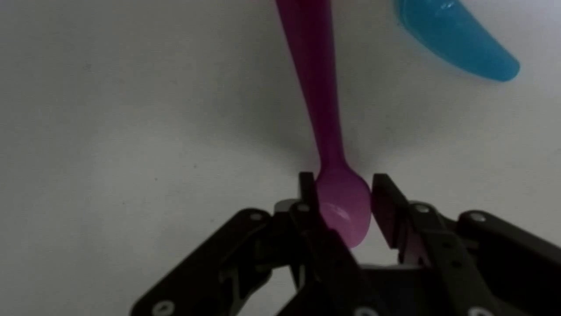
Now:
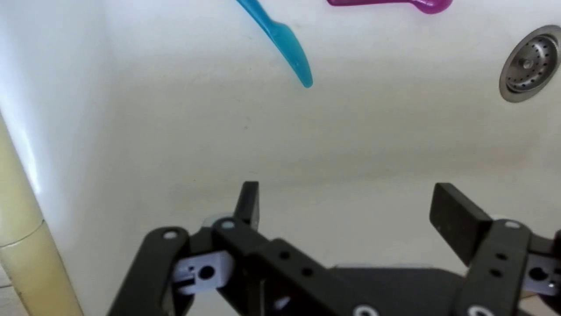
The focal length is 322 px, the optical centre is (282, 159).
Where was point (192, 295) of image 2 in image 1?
on the gripper
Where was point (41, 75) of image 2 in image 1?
out of view
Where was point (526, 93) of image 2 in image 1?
out of view
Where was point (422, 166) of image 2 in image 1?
out of view
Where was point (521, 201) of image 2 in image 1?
out of view
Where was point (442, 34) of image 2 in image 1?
out of view
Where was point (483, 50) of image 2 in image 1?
out of view
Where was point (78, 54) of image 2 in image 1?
out of view
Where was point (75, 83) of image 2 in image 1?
out of view
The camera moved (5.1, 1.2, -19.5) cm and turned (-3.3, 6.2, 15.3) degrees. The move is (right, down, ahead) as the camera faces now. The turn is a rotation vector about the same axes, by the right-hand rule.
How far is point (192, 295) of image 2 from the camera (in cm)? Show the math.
In image 1: it moves with the camera, so can't triangulate
Estimated depth ~ 11.4 cm
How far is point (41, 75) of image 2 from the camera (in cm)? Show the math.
In image 1: out of view, so can't triangulate
Estimated depth ~ 18.2 cm
